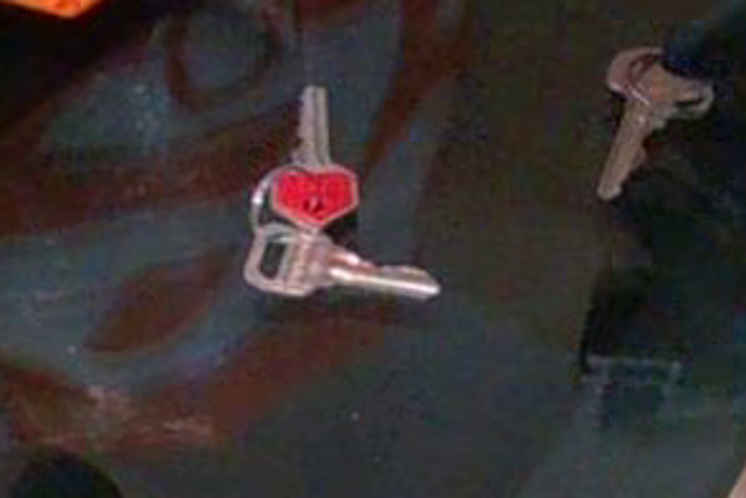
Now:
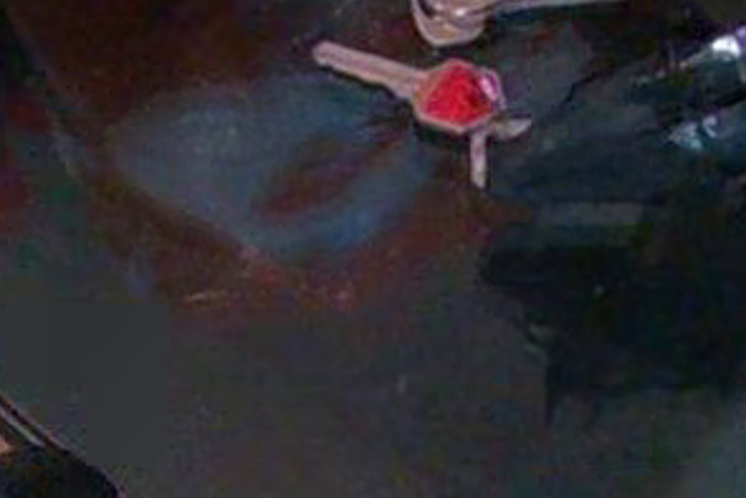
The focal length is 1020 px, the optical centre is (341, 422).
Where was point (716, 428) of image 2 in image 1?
out of view
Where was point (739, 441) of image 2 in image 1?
out of view
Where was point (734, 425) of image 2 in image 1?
out of view
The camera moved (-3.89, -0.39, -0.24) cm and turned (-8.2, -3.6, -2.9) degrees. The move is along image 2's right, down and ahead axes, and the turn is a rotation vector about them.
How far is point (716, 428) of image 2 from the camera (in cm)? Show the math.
Same point in image 1: out of view, so can't triangulate
Estimated depth ≈ 22.6 cm
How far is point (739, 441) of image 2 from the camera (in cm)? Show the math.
Same point in image 1: out of view, so can't triangulate
Estimated depth ≈ 22.5 cm
